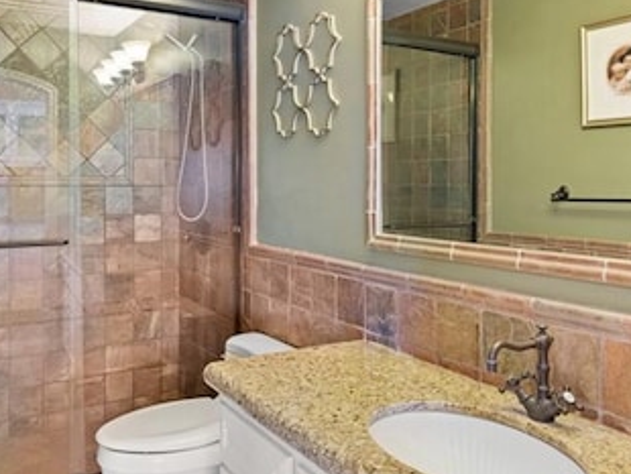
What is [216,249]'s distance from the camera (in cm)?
275

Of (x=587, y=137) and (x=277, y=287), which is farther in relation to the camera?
(x=277, y=287)

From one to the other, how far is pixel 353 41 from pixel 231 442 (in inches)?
49.5

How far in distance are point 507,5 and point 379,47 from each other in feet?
1.45

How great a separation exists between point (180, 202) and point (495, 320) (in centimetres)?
186

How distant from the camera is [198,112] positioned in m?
2.76

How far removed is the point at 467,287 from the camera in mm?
1589

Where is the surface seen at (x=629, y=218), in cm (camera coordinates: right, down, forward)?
(63, -4, 128)

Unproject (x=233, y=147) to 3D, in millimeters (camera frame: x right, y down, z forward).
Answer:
(-374, -403, 2623)

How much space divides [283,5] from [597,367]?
1639mm

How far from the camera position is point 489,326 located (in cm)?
154

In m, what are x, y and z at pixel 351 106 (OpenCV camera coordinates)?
(0.11, -0.43, 1.95)

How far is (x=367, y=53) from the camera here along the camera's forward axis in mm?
1866

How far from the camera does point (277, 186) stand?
2373 millimetres

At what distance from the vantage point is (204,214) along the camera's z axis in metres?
2.81

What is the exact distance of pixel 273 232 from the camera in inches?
95.1

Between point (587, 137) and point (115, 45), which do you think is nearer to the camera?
point (587, 137)

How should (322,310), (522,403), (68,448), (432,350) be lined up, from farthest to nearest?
(68,448) → (322,310) → (432,350) → (522,403)

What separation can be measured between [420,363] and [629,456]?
23.2 inches

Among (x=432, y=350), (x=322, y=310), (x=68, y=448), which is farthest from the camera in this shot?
(x=68, y=448)

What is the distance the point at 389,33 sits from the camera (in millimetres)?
1806

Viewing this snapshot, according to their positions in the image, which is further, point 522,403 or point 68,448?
point 68,448

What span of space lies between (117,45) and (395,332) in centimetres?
182
